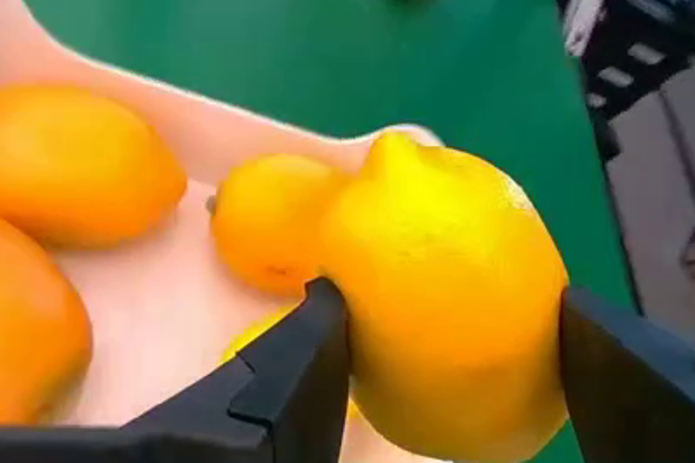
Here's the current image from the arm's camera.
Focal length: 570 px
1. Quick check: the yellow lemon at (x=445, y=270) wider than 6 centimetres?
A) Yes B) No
B
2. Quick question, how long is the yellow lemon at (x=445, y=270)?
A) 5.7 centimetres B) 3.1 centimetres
A
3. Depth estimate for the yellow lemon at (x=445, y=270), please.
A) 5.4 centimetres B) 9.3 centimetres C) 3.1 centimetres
B
